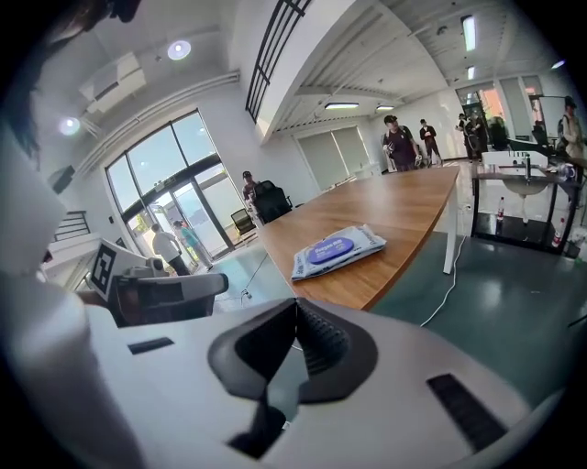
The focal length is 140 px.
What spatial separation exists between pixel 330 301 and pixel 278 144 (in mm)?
4580

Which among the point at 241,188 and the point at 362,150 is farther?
the point at 362,150

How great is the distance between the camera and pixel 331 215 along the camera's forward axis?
0.606 meters

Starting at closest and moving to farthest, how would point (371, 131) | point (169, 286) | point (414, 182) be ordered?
1. point (169, 286)
2. point (414, 182)
3. point (371, 131)

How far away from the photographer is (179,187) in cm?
331.5

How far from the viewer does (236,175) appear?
3.587 metres

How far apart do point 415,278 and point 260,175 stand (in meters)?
4.037

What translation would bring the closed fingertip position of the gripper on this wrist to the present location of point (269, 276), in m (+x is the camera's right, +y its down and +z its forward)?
(-0.361, 0.618, 1.864)

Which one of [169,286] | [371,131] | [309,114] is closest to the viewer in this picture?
[169,286]

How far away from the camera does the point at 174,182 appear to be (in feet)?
10.589

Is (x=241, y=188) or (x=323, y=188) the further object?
(x=323, y=188)

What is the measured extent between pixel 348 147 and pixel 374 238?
576.5cm

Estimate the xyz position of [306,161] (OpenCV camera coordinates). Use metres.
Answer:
(0.412, -2.250, 4.200)

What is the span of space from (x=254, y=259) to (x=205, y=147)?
3.650 metres

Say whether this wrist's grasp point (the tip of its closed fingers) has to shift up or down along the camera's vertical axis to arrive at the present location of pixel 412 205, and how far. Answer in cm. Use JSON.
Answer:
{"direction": "up", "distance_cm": 13.5}

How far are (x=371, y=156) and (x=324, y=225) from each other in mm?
5978

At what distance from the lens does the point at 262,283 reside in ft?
6.118

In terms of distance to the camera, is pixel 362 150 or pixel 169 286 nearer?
pixel 169 286

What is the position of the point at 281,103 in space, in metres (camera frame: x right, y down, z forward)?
(-0.234, -2.304, 1.976)

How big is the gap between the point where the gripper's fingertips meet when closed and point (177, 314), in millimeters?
124

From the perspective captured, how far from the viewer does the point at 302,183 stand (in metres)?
4.231

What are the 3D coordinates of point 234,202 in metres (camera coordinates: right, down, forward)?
(-1.835, -0.862, 4.012)

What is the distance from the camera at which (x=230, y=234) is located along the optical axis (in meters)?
4.094

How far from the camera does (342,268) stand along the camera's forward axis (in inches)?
11.13

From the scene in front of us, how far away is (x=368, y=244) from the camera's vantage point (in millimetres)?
282

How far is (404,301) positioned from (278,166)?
4.192 m

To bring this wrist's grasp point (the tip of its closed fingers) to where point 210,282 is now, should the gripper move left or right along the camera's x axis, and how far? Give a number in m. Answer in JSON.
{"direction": "left", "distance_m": 0.081}
